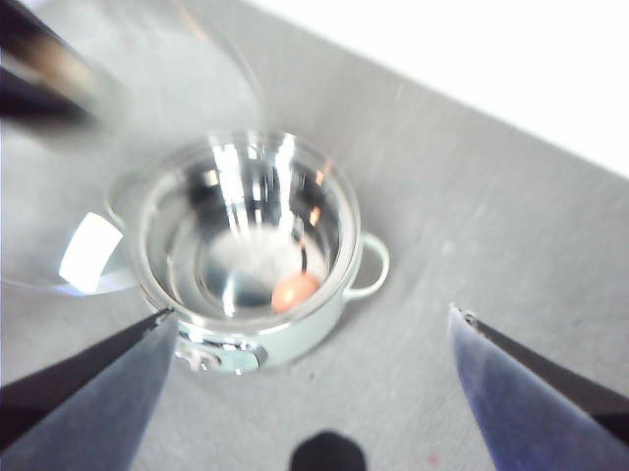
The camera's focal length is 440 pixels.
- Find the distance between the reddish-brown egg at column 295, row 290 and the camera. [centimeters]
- ~46.6 cm
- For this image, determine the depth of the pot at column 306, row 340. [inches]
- ~18.3 in
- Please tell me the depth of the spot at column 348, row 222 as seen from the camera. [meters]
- ~0.467 m
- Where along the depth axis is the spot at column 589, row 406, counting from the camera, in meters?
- ~0.082 m
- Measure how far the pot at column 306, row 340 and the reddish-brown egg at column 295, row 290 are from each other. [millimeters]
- ~53 mm
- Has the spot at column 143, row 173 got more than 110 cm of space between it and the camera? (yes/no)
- no
